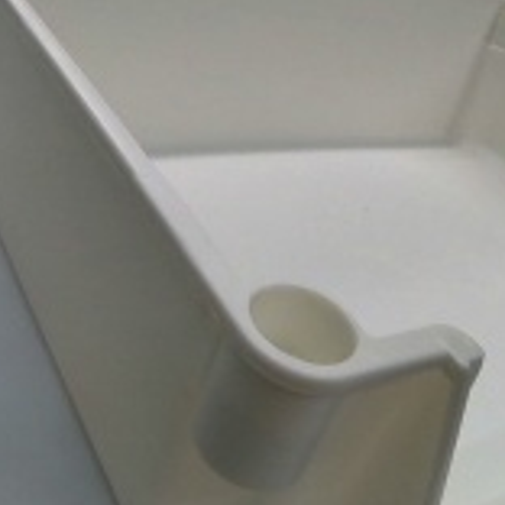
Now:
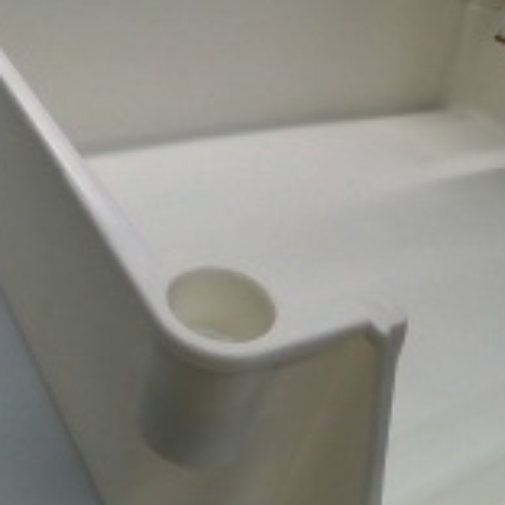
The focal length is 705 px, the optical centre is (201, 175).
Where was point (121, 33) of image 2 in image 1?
[155, 40]
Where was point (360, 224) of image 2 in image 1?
[377, 253]
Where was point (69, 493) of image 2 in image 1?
[86, 504]
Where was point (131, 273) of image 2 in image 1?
[210, 283]
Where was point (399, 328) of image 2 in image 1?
[476, 362]
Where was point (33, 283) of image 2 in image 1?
[66, 284]
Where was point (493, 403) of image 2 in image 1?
out of view
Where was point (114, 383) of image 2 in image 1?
[159, 394]
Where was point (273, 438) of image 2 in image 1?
[323, 464]
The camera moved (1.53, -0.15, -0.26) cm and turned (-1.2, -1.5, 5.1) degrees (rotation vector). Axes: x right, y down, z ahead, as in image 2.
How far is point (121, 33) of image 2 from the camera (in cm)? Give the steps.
In image 1: (155, 40)
Lens distortion: small
Corrected for the turn = (155, 40) rotated by (1.2, 1.5, -5.1) degrees = (161, 29)
Parallax in x = 161 − 121 = 40 px
Pixels from centre = 161 − 201 = -40 px
Depth = (focal length × move right − pixels from centre × move ahead) ÷ parallax = (705 × 1.53 − (-40) × (-0.26)) ÷ 40 = (1078.65 − 10.4) ÷ 40 = 1068.25 ÷ 40 = 26.7 cm
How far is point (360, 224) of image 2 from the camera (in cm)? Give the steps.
In image 1: (377, 253)
Lens distortion: small
Corrected for the turn = (377, 253) rotated by (1.2, 1.5, -5.1) degrees = (402, 222)
Parallax in x = 402 − 360 = 42 px
Pixels from centre = 402 − 201 = 201 px
Depth = (focal length × move right − pixels from centre × move ahead) ÷ parallax = (705 × 1.53 − 201 × (-0.26)) ÷ 42 = (1078.65 − (-52.26)) ÷ 42 = 1130.91 ÷ 42 = 26.9 cm
